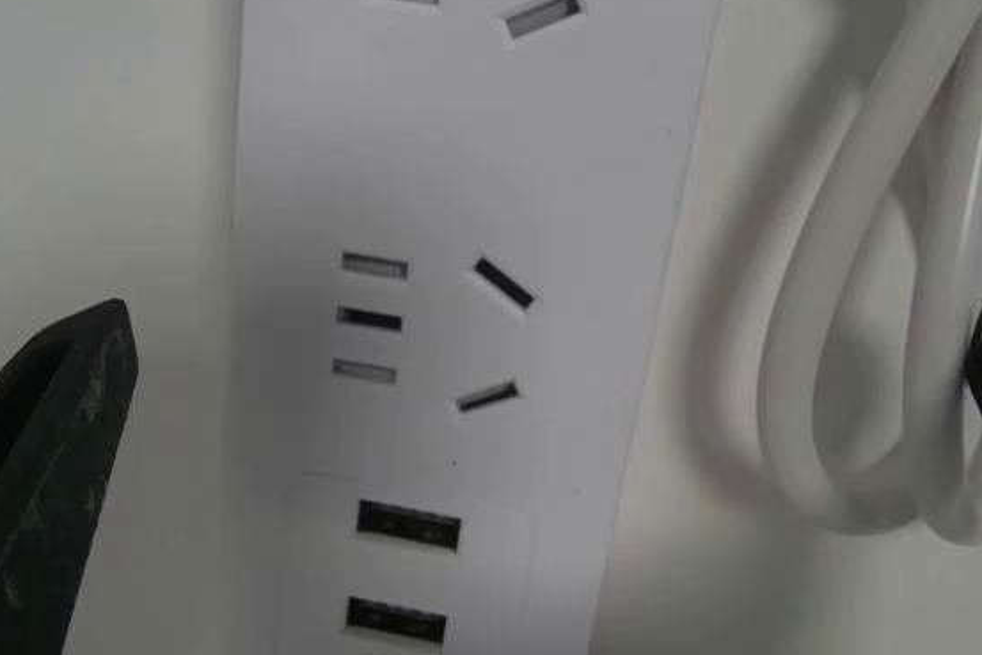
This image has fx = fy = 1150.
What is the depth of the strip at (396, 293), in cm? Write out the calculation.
Physical size ≈ 4.8 cm
Endpoints: (235, 284), (657, 310)
Size in the image = √((657 − 235)² + (310 − 284)²) = 423 px
Distance = focal length × physical size / size in the image = 1150 × 4.8 / 423 = 13.0 cm
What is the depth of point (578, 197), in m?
0.120
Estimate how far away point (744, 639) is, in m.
0.173
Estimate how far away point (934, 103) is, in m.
0.129
